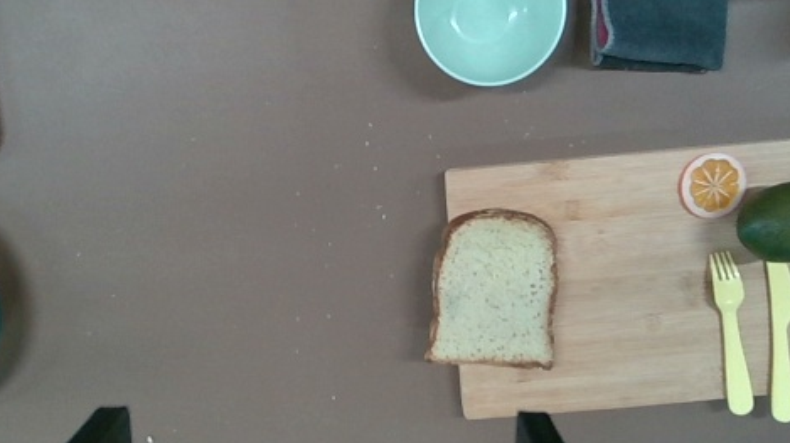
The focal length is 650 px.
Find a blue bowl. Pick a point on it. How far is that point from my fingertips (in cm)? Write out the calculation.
Where the fingertips would meet: pixel (330, 427), depth ≈ 16.4 cm
Blue bowl: pixel (491, 2), depth ≈ 54.8 cm
Forward = object depth − fingertip depth = 54.8 − 16.4 = 38.4 cm
Right of the fingertips ≈ 11.0 cm
Down from the fingertips ≈ -21.8 cm
Straight-line distance = √(forward² + right² + down²) = √(38.4² + 11.0² + (-21.8)²) = 45.5 cm
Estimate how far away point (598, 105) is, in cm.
57.8
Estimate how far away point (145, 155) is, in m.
0.595
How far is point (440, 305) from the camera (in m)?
0.578
